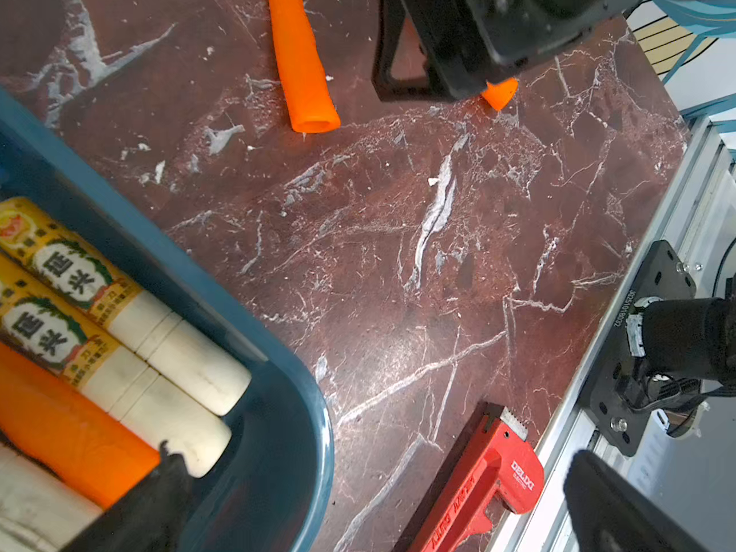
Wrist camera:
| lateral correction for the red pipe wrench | right |
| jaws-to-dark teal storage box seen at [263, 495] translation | 5.2 centimeters to the left; 8.3 centimeters down; 4.6 centimeters forward |
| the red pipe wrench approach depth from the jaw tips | 10.3 centimeters |
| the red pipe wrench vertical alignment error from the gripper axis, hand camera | 14.8 centimeters down |
